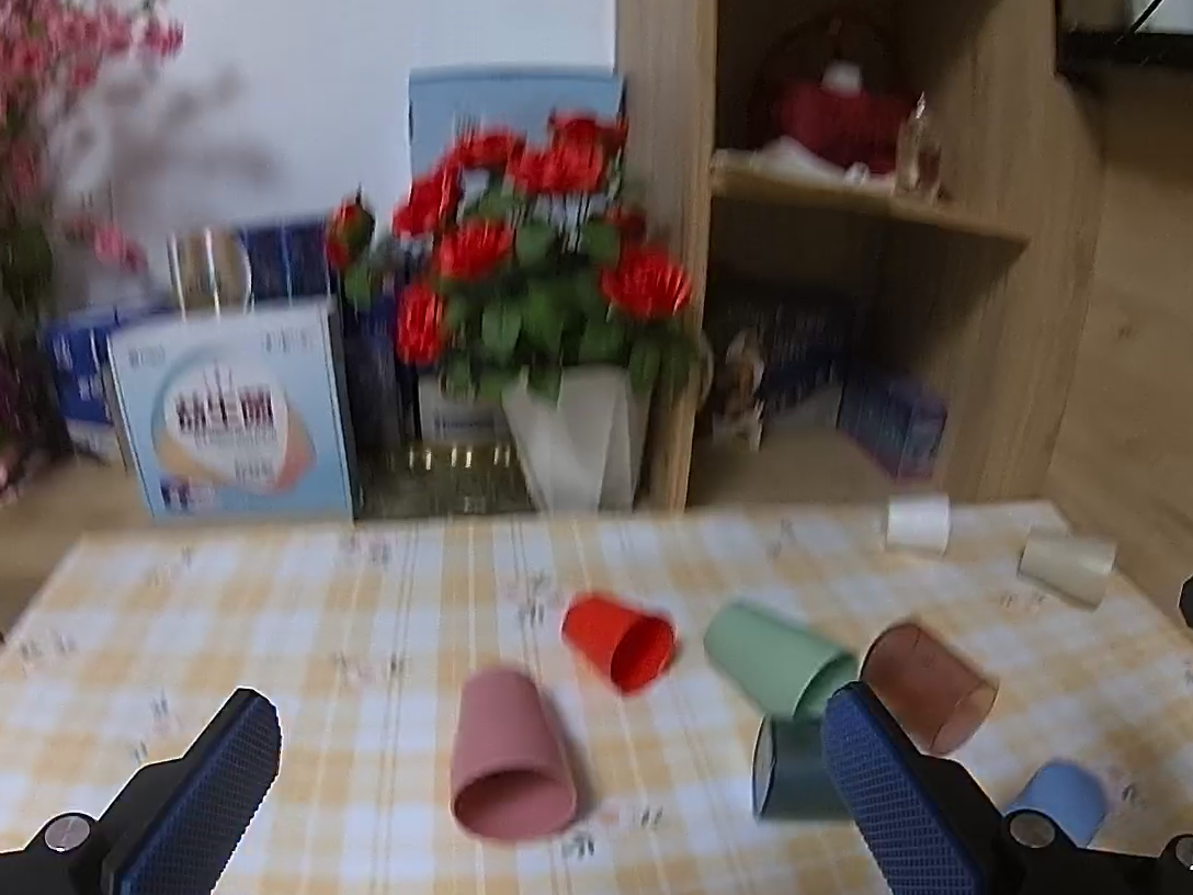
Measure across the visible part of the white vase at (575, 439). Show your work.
Actual span ≈ 13.4 cm
Endpoints: (515, 444), (644, 435)
Apparent span = √((644 − 515)² + (444 − 435)²) = 129 px
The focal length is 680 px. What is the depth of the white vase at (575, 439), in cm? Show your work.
Distance = focal length × actual span / apparent span = 680 × 13.4 / 129 = 70.6 cm
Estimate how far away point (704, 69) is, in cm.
49.4
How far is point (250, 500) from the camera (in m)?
0.75
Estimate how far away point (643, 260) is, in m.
0.55
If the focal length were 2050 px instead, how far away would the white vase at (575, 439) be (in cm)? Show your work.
Distance = focal length × actual span / apparent span = 2050 × 13.4 / 129 = 212.9 cm
